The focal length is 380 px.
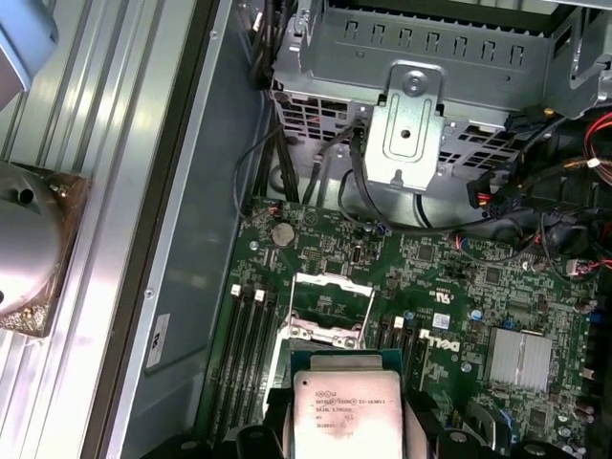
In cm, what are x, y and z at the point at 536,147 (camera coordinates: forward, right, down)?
(25.4, 15.6, -5.9)

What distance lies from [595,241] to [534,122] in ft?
0.42

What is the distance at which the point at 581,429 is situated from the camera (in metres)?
0.30

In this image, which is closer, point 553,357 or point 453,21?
point 453,21

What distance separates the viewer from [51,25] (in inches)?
9.39

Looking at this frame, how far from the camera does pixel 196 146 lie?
0.19 metres

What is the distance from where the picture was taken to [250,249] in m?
0.33

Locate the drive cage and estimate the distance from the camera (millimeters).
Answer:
(412, 125), 253 millimeters

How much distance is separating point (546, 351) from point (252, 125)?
302mm

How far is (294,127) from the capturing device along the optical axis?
33.1cm

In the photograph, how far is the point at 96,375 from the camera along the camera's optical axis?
1.154ft

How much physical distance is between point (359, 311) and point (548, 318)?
6.13 inches

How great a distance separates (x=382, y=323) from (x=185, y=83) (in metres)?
0.23

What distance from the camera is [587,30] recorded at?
21.6 cm

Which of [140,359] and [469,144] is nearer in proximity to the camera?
[140,359]

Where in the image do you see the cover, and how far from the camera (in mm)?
[332,280], 323 mm

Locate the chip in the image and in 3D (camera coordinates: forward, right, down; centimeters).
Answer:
[344,410], at (14.2, 1.5, 6.6)

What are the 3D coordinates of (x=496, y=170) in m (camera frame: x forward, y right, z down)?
(0.316, 0.161, -0.054)

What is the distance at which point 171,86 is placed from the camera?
382 mm

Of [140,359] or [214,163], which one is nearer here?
[140,359]
